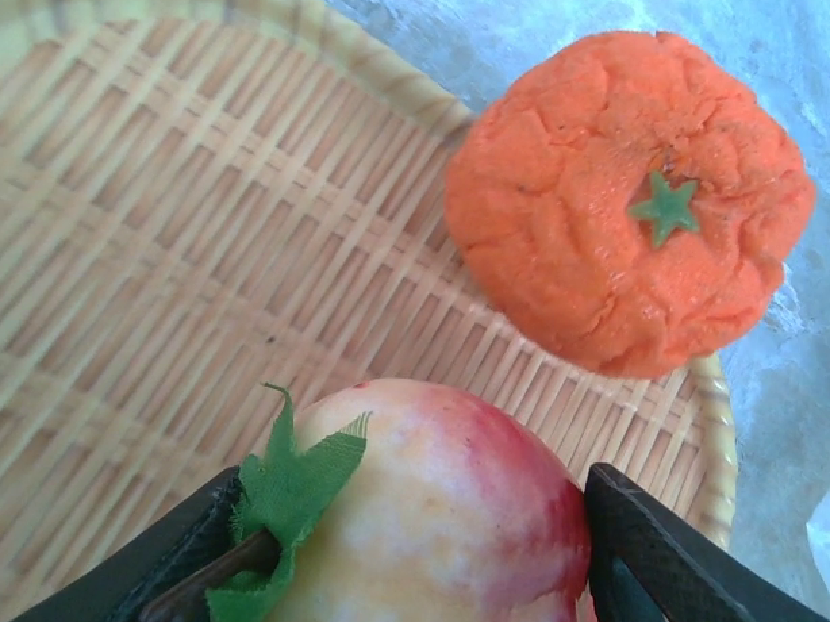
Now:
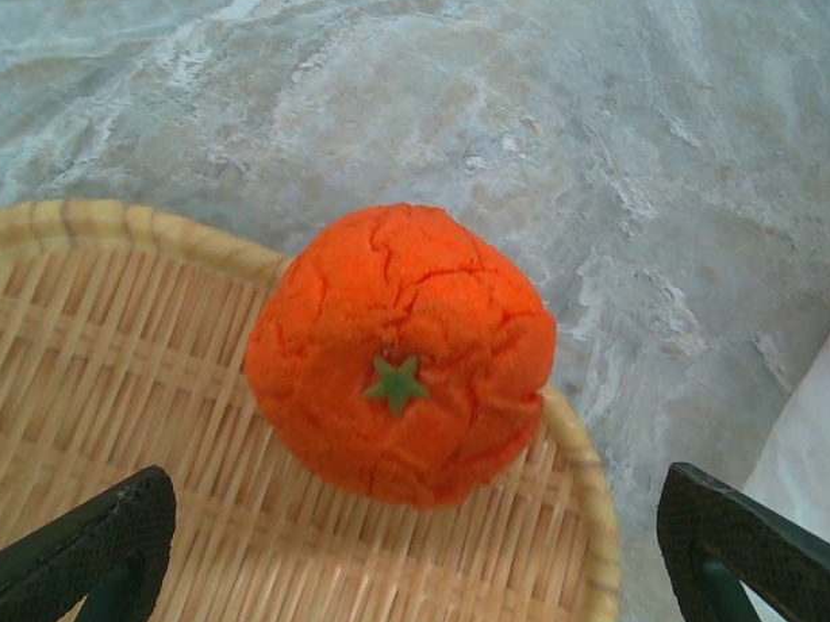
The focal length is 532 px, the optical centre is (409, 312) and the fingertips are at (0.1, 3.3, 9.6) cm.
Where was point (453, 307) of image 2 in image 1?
[754, 135]
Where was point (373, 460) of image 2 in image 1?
[627, 285]
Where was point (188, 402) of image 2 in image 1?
[314, 232]
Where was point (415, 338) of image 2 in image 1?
[708, 157]
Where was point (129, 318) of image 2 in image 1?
[269, 120]
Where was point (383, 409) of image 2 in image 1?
[643, 232]
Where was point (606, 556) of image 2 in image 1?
[723, 490]
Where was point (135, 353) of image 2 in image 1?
[268, 163]
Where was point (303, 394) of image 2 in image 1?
[569, 189]
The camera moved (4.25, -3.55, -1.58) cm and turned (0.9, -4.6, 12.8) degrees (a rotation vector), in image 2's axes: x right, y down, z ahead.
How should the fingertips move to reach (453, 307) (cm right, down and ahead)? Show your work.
Same point in image 1: (754, 135)
Lens distortion: small
With the camera's turn undone = (754, 135) rotated by (-0.9, 4.6, -12.8) degrees = (765, 55)
Disparity in x = 765 - 453 = 312 px
Pixels from centre = 765 - 409 = 356 px
Depth = (focal length * move right - pixels from centre * move ahead) / disparity = (532 * 4.25 - 356 * (-1.58)) / 312 = (2261 - (-562.48)) / 312 = 2823.48 / 312 = 9.0 cm
Right of the camera = (x - centre x) * depth / focal length = (453 - 409) * 9.0 / 532 = 0.7 cm
Down from the camera = (y - centre y) * depth / focal length = (307 - 312) * 9.0 / 532 = -0.1 cm
From the fingertips = (right, down, depth) - fingertips = (0.7, -0.1, 9.0) - (0.1, 3.3, 9.6) = (0.6, -3.4, -0.6) cm
Between the fingers? no
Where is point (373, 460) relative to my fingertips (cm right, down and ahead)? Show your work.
Same point in image 1: (627, 285)
Lens distortion: small
With the camera's turn undone = (627, 285) rotated by (-0.9, 4.6, -12.8) degrees = (667, 238)
Disparity in x = 667 - 373 = 294 px
Pixels from centre = 667 - 409 = 258 px
Depth = (focal length * move right - pixels from centre * move ahead) / disparity = (532 * 4.25 - 258 * (-1.58)) / 294 = (2261 - (-407.64)) / 294 = 2668.64 / 294 = 9.1 cm
Right of the camera = (x - centre x) * depth / focal length = (373 - 409) * 9.1 / 532 = -0.6 cm
Down from the camera = (y - centre y) * depth / focal length = (460 - 312) * 9.1 / 532 = 2.5 cm
From the fingertips = (right, down, depth) - fingertips = (-0.6, 2.5, 9.1) - (0.1, 3.3, 9.6) = (-0.7, -0.8, -0.5) cm
Between the fingers? yes
